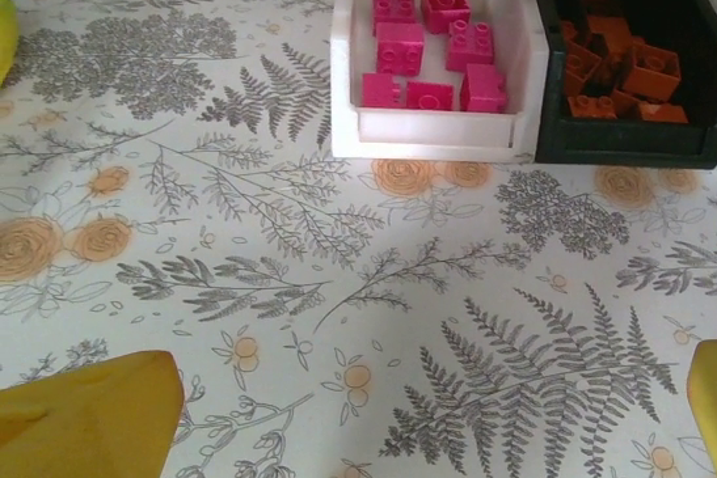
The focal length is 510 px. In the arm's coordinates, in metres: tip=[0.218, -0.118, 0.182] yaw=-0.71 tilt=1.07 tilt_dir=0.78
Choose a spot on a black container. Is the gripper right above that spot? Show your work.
Black container: pixel (629, 148)
Where the gripper would land: (380, 473)
Offset right in the picture ≈ 0.144 m
Offset up in the picture ≈ 0.171 m
Picture right, in the arm's axes = (cos(yaw), sin(yaw)) = (cos(-0.71), sin(-0.71)) = (0.758, -0.652)
Picture up, in the arm's axes = (-sin(yaw), cos(yaw)) = (0.652, 0.758)
Move = offset right × picture right + offset up × picture up = 0.144 × (0.758, -0.652) + 0.171 × (0.652, 0.758) = (0.221, 0.036) m
New position = tip + move = (0.218, -0.118) + (0.221, 0.036) = (0.439, -0.082) m
Distance to move = √(0.221² + 0.036²) = 0.224 m
Lined up (within 0.02 m)? 0.224 ≥ 0.02, so no
